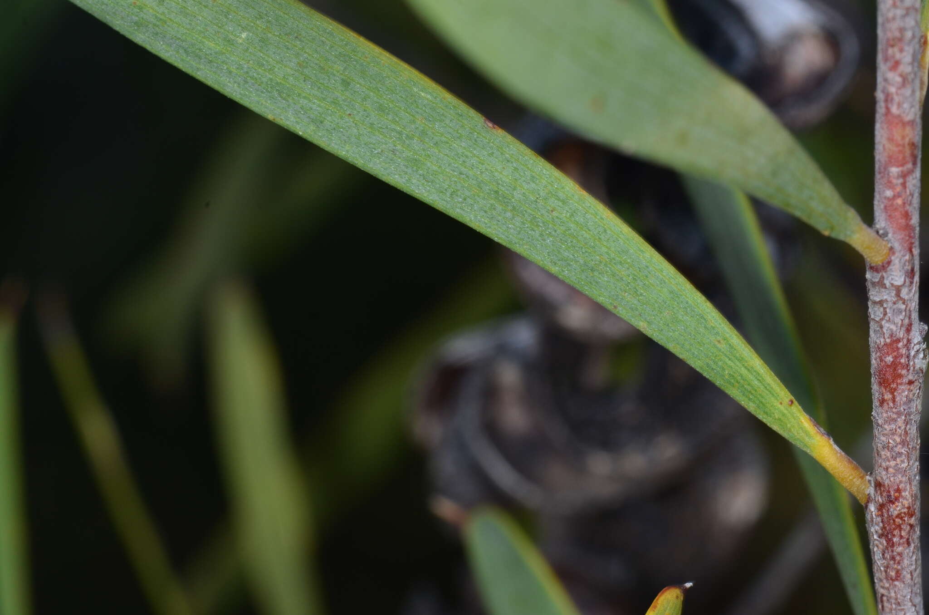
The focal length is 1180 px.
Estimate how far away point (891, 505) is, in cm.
5.4
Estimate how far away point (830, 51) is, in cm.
6.9
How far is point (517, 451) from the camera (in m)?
0.084
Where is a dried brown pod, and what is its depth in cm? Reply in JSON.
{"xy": [560, 421], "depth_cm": 8.0}
